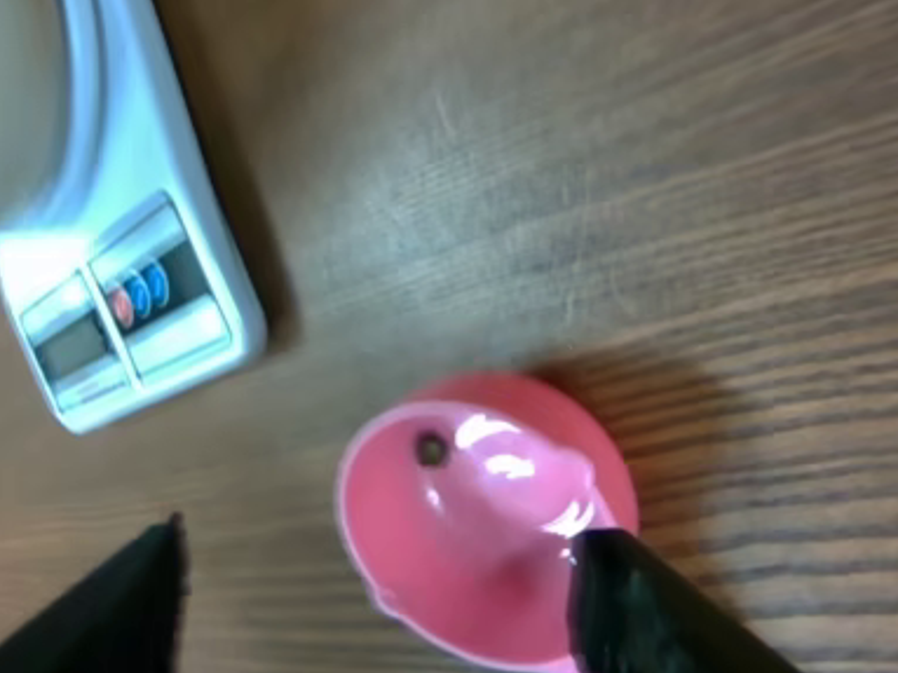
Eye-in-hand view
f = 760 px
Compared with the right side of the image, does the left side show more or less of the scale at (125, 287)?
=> more
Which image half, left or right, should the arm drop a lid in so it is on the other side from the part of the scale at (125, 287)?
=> right
